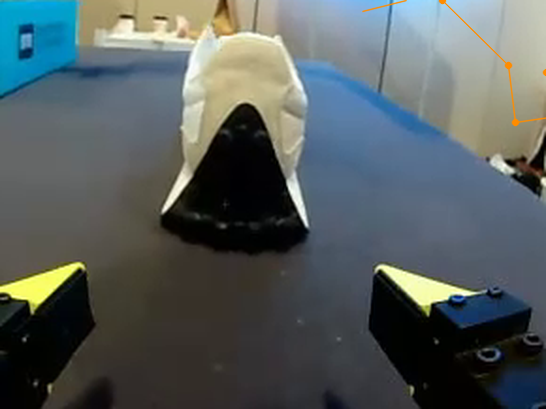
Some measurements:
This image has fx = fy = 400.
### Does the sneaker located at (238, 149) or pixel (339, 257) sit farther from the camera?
Pixel (339, 257)

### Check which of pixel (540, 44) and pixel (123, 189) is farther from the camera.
Pixel (540, 44)

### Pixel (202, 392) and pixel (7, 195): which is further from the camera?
Pixel (7, 195)

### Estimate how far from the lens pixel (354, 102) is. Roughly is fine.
66cm

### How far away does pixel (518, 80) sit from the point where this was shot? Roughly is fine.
237cm

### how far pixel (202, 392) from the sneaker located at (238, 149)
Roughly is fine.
13cm

